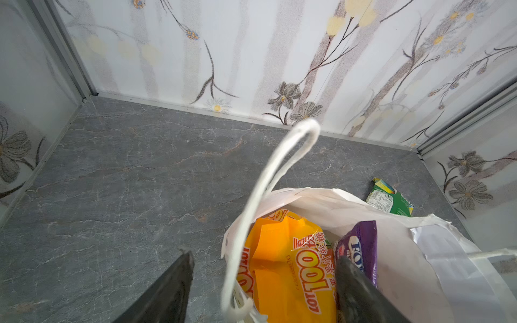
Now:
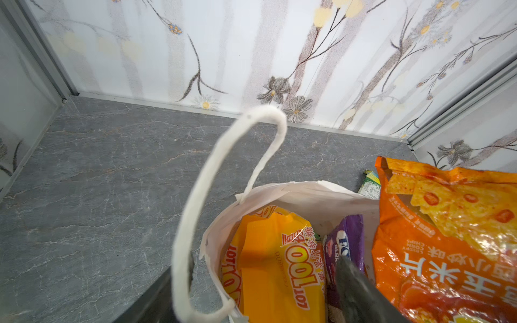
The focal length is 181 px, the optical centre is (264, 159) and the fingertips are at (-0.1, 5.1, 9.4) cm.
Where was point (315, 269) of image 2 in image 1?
[326, 274]
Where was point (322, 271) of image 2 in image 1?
[333, 277]
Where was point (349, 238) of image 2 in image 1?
[362, 244]
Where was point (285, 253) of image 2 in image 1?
[296, 257]
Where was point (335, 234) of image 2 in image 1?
[347, 240]
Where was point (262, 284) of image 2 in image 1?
[274, 286]
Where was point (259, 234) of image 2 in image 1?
[272, 237]
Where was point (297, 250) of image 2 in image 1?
[308, 255]
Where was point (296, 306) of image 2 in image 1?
[308, 310]
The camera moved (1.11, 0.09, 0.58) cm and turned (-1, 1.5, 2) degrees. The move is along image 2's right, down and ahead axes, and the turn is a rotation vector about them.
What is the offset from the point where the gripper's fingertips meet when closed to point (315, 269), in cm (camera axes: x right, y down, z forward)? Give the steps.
Match in image 1: (326, 274)
Lens distortion: small
With the camera's turn undone = (326, 274) rotated by (1, -1.5, -2) degrees = (324, 267)
Shift in x = 324 - 315 = 9 px, too small to triangulate
Depth ≈ 18.6 cm
Right of the camera ≈ 5.3 cm
Down from the camera ≈ 10.6 cm
From the fingertips = (right, down, depth) - fingertips = (5.3, 10.6, 18.6) - (-0.1, 5.1, 9.4) = (5.4, 5.5, 9.2) cm
Between the fingers? no
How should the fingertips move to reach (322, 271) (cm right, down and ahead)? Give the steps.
Match in image 1: (333, 277)
Lens distortion: small, but non-square pixels can throw off triangulation
Depth ≈ 18.4 cm
Right of the camera ≈ 6.0 cm
Down from the camera ≈ 10.7 cm
From the fingertips = (right, down, depth) - fingertips = (6.0, 10.7, 18.4) - (-0.1, 5.1, 9.4) = (6.1, 5.6, 9.0) cm
Between the fingers? no
